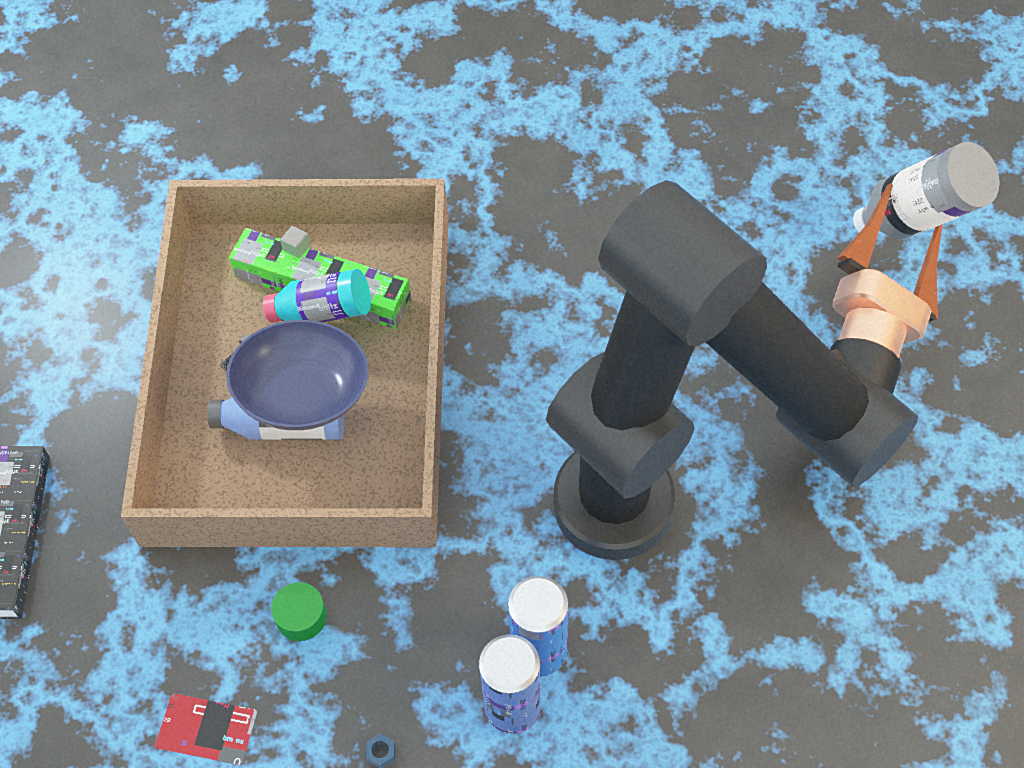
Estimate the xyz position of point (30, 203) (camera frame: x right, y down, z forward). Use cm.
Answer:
(-55.1, -20.6, 175.5)

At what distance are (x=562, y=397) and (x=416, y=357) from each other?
307 mm

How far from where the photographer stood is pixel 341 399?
1.55 meters

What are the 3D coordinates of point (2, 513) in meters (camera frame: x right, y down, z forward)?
(-0.511, 0.130, 1.541)

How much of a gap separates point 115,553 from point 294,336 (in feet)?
0.93

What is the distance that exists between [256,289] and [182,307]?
82mm

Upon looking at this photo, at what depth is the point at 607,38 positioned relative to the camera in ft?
6.08

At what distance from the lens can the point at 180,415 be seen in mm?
1615

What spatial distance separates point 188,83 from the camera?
1.83 m

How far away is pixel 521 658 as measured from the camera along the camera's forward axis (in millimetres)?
1342

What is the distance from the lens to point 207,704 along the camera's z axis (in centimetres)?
146.6

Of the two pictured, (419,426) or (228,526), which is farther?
(419,426)

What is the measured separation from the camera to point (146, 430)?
1.54 metres

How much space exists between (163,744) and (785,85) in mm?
1018

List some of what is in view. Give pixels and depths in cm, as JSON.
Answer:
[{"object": "card", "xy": [206, 729], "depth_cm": 145.4}, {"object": "box", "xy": [285, 268], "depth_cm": 165.2}]

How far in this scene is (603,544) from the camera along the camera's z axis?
1.50 metres

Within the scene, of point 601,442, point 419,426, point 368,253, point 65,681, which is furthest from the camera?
point 368,253

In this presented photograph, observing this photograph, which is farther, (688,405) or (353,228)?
(353,228)
